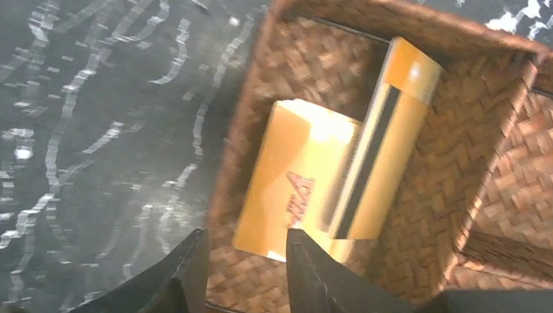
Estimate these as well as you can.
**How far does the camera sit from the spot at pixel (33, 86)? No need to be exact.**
9 in from the camera.

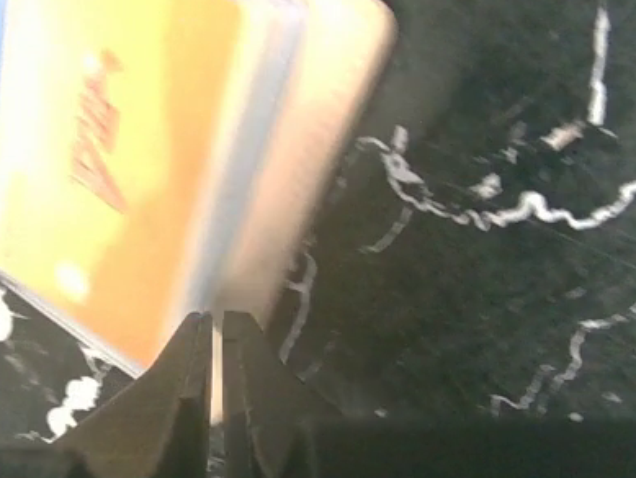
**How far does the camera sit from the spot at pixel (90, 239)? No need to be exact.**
6 in from the camera.

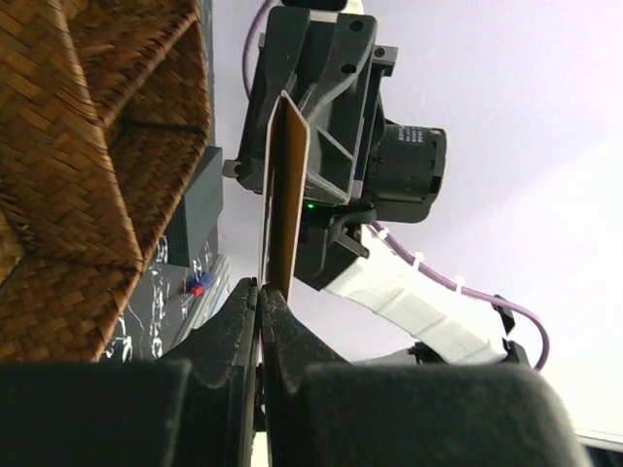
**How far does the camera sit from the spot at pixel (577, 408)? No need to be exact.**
34 in from the camera.

